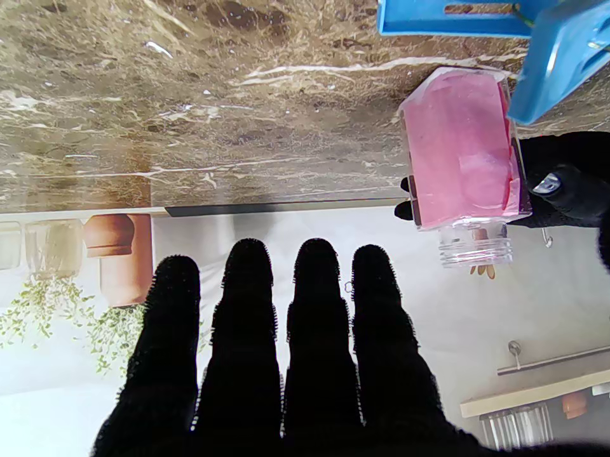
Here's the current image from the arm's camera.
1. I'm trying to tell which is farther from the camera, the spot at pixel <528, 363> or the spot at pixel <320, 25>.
The spot at pixel <528, 363>
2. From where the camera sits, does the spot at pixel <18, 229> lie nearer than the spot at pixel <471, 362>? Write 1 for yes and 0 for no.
1
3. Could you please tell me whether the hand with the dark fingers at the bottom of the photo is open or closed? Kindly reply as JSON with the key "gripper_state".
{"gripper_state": "open"}
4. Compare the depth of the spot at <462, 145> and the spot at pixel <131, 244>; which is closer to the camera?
The spot at <462, 145>
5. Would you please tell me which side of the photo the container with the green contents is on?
Its contents are actually pink; it's on the right.
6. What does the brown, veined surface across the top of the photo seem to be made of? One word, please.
Marble
